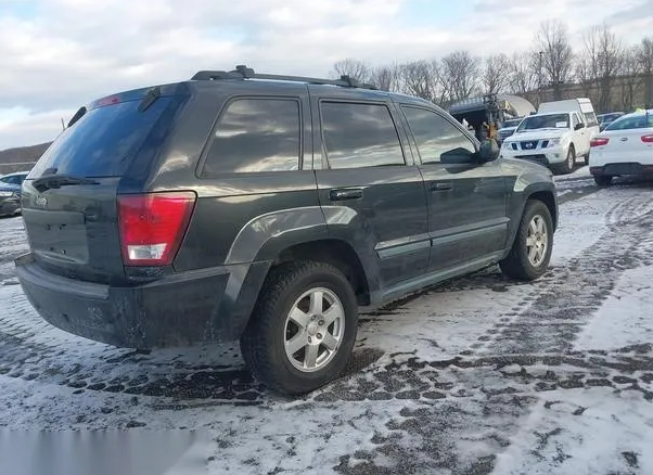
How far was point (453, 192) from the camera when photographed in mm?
4587

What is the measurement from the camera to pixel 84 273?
10.6ft

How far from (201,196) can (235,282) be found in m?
0.49

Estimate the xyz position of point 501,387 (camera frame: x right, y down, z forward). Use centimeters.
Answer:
(104, 89, 344)

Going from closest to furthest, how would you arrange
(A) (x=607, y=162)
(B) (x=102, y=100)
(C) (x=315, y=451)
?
1. (C) (x=315, y=451)
2. (B) (x=102, y=100)
3. (A) (x=607, y=162)

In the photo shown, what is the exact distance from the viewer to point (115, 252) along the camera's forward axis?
299cm

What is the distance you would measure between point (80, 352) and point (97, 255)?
1744mm

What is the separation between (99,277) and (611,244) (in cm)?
614

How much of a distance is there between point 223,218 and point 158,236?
13.9 inches

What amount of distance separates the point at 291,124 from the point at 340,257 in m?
0.91

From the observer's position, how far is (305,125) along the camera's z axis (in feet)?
12.0

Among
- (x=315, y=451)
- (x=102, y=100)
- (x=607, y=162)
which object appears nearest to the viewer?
(x=315, y=451)

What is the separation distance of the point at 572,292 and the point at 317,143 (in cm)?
298

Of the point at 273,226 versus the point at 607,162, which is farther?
the point at 607,162

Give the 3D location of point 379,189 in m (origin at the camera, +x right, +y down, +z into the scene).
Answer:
(0.35, -0.33, 3.91)

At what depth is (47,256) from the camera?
11.7 ft

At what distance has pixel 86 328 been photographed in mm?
3177

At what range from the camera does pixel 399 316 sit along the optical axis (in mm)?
4893

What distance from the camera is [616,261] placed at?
6198 millimetres

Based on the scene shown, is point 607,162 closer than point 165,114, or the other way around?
point 165,114

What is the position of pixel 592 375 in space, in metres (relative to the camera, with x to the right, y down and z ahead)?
(1.61, 0.83, 3.52)

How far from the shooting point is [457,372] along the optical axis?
12.1 feet

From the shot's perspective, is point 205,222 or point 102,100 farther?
point 102,100
